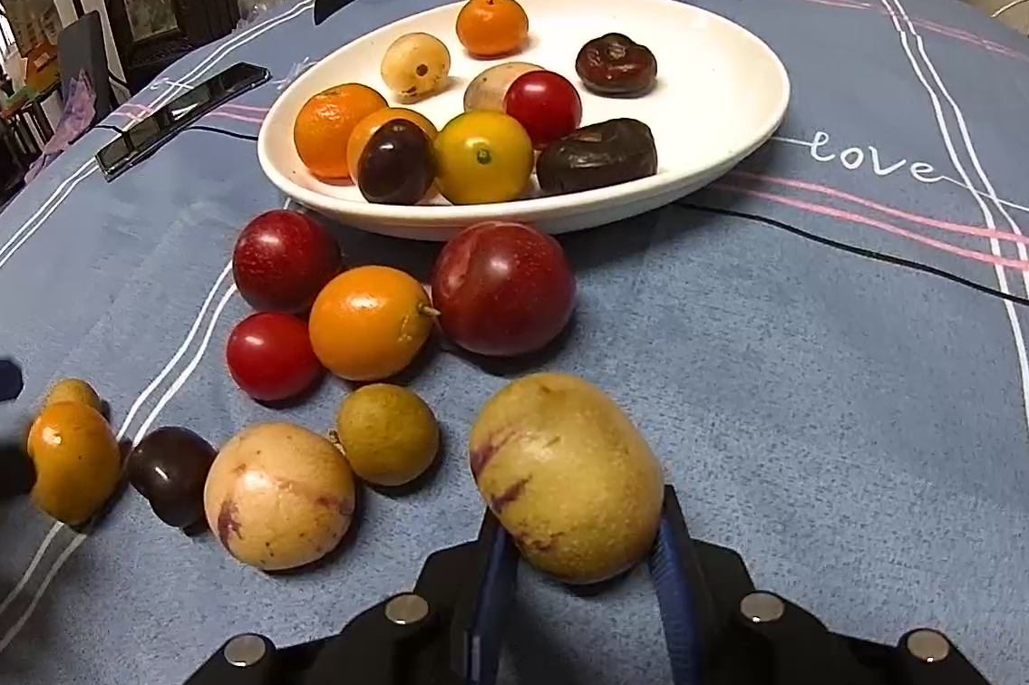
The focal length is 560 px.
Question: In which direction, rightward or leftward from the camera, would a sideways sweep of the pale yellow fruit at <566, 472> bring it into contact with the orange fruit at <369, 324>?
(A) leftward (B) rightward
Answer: (A) leftward

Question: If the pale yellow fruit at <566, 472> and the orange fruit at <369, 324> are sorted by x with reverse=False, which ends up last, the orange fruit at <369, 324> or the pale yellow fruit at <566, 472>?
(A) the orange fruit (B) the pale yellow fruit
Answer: (B) the pale yellow fruit

